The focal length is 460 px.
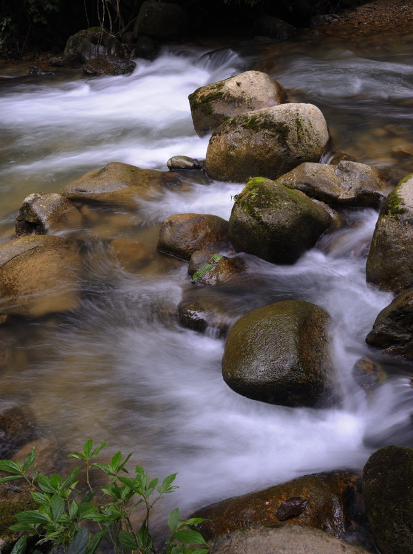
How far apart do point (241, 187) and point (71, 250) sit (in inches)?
96.2

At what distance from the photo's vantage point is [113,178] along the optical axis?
21.2 ft

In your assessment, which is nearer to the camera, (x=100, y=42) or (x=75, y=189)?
(x=75, y=189)

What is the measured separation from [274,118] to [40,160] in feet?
13.4

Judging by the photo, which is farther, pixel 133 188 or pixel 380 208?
pixel 133 188

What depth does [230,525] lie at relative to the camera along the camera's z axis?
8.11 feet

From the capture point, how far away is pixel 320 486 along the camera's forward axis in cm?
260

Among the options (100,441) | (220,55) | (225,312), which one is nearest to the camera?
(100,441)

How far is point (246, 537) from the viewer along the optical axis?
81.5 inches

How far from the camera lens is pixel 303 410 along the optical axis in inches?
134

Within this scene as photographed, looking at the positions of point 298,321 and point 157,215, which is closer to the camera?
point 298,321

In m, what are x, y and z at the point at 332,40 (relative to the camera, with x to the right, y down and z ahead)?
(3.09, -5.78, 11.38)

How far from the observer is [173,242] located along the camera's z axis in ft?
16.8

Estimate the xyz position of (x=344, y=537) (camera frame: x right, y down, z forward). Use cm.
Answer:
(71, 135, 241)

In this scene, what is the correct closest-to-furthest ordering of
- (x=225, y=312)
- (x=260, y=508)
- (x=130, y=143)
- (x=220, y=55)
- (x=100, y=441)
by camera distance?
(x=260, y=508), (x=100, y=441), (x=225, y=312), (x=130, y=143), (x=220, y=55)

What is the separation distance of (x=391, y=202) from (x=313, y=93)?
502 cm

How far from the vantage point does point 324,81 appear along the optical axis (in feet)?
29.5

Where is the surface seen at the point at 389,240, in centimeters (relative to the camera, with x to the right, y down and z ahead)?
(165, -32, 419)

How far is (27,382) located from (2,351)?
495 mm

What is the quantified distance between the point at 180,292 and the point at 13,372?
1.70 meters

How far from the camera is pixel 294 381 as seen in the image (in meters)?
3.29

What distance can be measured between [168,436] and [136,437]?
0.23m

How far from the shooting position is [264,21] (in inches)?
479
